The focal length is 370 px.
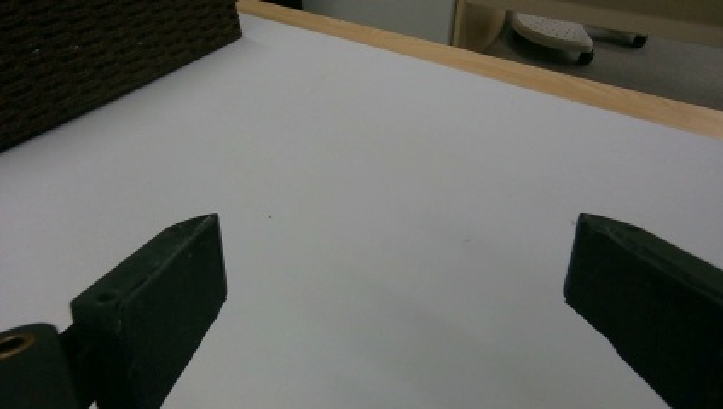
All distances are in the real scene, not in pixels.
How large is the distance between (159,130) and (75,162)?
76mm

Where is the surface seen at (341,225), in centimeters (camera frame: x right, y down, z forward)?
(-1.4, 1.6, 26.8)

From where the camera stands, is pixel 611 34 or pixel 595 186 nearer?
pixel 595 186

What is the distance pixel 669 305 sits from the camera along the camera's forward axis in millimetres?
66

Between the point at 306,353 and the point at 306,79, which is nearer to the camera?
the point at 306,353

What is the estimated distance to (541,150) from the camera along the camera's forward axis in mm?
315

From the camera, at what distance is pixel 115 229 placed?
0.902 feet

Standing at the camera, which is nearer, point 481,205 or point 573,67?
point 481,205

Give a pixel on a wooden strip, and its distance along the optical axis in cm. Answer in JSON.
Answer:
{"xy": [546, 80], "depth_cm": 41.6}

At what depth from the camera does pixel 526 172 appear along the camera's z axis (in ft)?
0.97

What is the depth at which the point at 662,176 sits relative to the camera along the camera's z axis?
28.7 cm

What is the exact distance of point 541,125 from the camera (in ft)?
1.12

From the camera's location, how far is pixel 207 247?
0.269ft

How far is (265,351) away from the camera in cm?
20.6

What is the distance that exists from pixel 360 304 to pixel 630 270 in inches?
6.58

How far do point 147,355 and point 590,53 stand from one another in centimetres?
188.6

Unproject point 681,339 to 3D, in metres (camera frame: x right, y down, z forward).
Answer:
(0.056, 0.024, 0.065)

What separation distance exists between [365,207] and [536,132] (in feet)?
0.58
